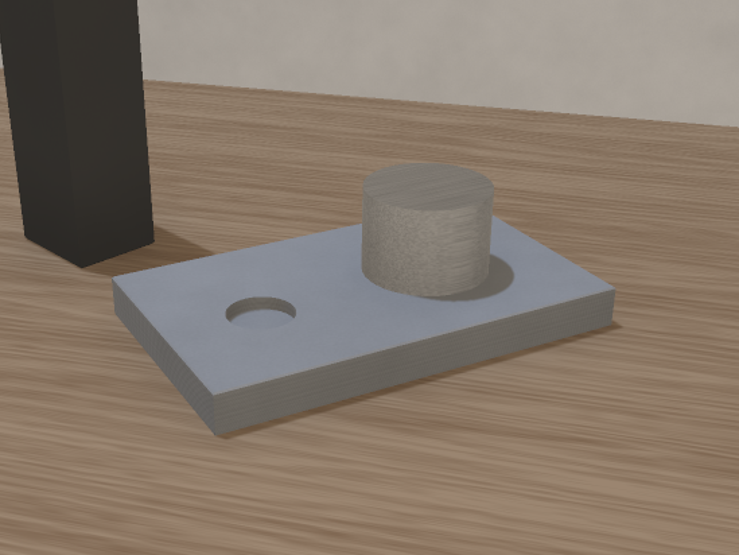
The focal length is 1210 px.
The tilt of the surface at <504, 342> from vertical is 0°.
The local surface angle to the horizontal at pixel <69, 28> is 90°.
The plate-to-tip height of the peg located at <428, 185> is 1 inch.
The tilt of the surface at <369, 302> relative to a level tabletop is 0°.
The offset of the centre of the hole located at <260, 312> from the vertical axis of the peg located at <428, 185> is 2 inches.
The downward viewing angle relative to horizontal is 26°.
